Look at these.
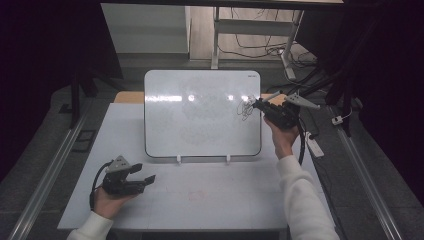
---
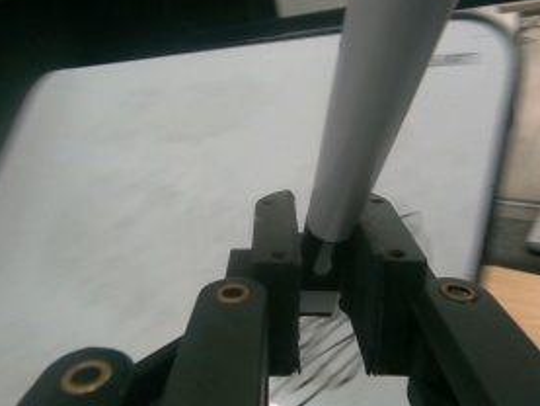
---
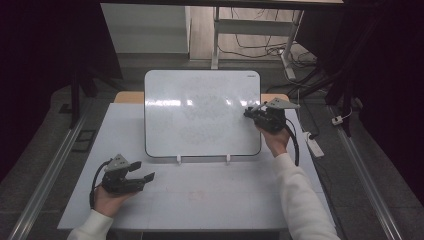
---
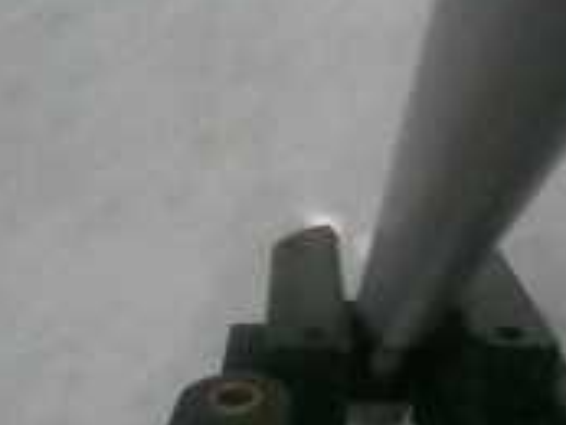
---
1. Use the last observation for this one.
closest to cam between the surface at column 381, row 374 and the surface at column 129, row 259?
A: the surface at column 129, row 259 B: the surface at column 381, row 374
B
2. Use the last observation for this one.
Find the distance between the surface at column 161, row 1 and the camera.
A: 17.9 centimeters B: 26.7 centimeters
A
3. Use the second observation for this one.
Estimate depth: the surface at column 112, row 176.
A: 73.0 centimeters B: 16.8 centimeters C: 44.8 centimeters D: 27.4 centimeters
D
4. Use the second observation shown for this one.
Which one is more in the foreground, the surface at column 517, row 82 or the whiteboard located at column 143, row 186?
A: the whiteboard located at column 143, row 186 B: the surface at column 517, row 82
B
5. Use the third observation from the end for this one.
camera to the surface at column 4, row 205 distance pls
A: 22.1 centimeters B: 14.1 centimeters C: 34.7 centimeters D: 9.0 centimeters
C
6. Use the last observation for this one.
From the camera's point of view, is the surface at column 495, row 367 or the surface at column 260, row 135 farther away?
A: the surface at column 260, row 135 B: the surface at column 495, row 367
A
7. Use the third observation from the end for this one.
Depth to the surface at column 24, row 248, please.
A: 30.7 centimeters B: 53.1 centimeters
A
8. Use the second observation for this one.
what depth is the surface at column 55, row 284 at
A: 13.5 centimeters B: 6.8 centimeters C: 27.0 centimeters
C
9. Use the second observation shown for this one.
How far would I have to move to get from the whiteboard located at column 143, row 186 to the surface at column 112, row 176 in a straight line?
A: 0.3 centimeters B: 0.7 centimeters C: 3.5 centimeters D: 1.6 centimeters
C
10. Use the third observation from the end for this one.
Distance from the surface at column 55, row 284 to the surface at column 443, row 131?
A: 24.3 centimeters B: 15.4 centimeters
A
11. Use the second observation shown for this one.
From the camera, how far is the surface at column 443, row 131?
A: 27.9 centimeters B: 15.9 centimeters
B
